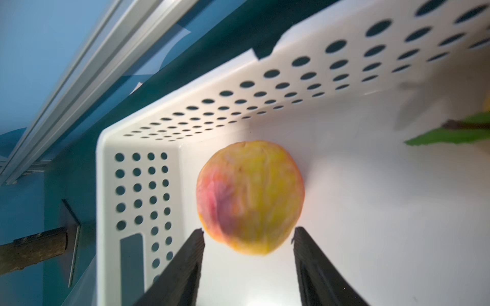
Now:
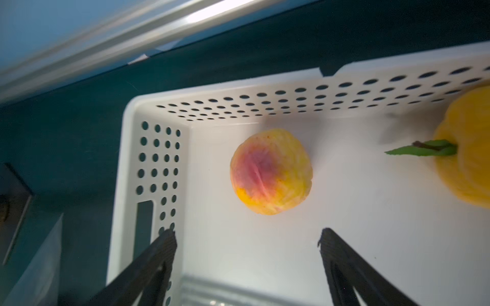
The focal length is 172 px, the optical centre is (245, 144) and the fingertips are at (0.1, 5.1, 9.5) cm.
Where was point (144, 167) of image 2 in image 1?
[124, 200]
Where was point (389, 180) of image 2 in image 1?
[421, 181]
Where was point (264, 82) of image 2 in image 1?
[198, 86]
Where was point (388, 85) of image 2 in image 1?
[370, 44]
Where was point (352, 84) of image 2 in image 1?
[311, 58]
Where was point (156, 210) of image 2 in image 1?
[146, 242]
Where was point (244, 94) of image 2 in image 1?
[190, 105]
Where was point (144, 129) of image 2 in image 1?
[120, 161]
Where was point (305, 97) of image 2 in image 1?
[263, 91]
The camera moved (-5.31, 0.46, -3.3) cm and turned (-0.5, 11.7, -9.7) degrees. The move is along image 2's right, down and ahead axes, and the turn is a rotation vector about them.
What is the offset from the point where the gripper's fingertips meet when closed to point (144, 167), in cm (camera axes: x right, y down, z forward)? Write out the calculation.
Match in image 1: (124, 200)
Lens distortion: small
With the camera's turn undone = (124, 200) rotated by (0.5, -11.7, 9.7) degrees = (52, 181)
Shift in x = 52 - 144 = -92 px
Pixels from centre = 52 - 245 = -193 px
Depth = (focal length * move right - pixels from centre * move ahead) / shift = (172 * (-5.31) - (-193) * (-3.3)) / (-92) = (-913.32 - 636.9) / (-92) = -1550.22 / (-92) = 16.9 cm
Right of the camera ~ -10.0 cm
Down from the camera ~ 2.1 cm
Offset = (right, down, depth) - fingertips = (-10.0, 2.1, 16.9) - (0.1, 5.1, 9.5) = (-10.1, -3.0, 7.4) cm
Would the fingertips close on that exact spot? no
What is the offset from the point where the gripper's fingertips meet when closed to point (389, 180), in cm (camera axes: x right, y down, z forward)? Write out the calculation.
Match in image 1: (421, 181)
Lens distortion: small
With the camera's turn undone = (421, 181) rotated by (0.5, -11.7, 9.7) degrees = (354, 196)
Shift in x = 354 - 389 = -35 px
Pixels from centre = 354 - 245 = 109 px
Depth = (focal length * move right - pixels from centre * move ahead) / shift = (172 * (-5.31) - 109 * (-3.3)) / (-35) = (-913.32 - (-359.7)) / (-35) = -553.62 / (-35) = 15.8 cm
Right of the camera = (x - centre x) * depth / focal length = (389 - 245) * 15.8 / 172 = 13.2 cm
Down from the camera = (y - centre y) * depth / focal length = (180 - 144) * 15.8 / 172 = 3.3 cm
Offset = (right, down, depth) - fingertips = (13.2, 3.3, 15.8) - (0.1, 5.1, 9.5) = (13.1, -1.8, 6.3) cm
Would the fingertips close on that exact spot? no
